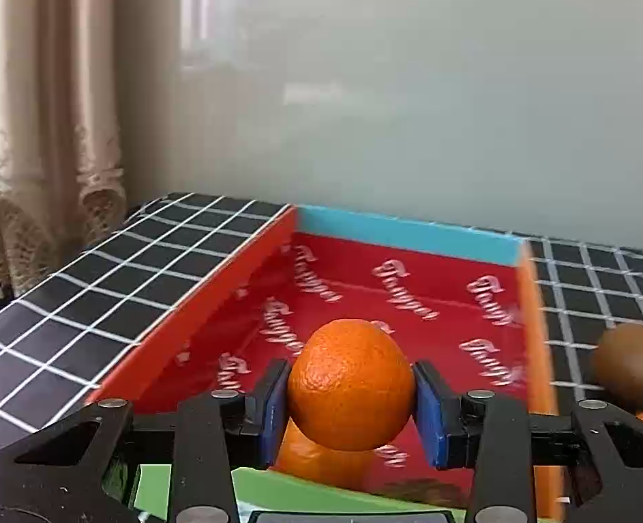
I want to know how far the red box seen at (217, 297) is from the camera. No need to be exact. Around 27 centimeters.
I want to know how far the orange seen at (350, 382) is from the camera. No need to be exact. Around 12 centimeters.
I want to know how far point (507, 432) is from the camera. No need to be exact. Around 8 centimeters.
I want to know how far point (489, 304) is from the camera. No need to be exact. Around 35 centimeters.
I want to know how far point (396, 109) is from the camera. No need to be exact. Around 52 centimeters.
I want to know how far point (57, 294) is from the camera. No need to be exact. Around 35 centimeters.
